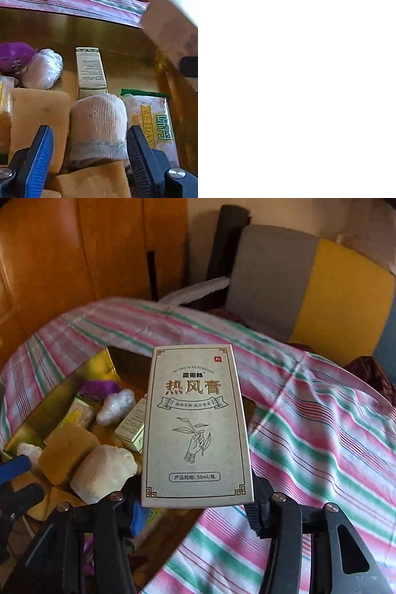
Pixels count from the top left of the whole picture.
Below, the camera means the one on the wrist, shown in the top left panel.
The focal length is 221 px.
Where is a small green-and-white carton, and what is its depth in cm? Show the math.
Position in the image: (90, 71)
Opposite edges: (77, 73), (103, 68)
Size in the image = √((103 − 77)² + (73 − 68)²) = 26 px
True size ≈ 3.2 cm
Depth = focal length × true size / size in the image = 221 × 3.2 / 26 = 27.2 cm
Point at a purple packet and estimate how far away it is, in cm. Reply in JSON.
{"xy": [11, 54], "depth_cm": 24.1}
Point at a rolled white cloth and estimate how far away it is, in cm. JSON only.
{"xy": [97, 127], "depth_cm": 18.2}
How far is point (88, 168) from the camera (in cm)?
16.2
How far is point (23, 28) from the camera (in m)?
0.311
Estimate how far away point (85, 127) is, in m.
0.182
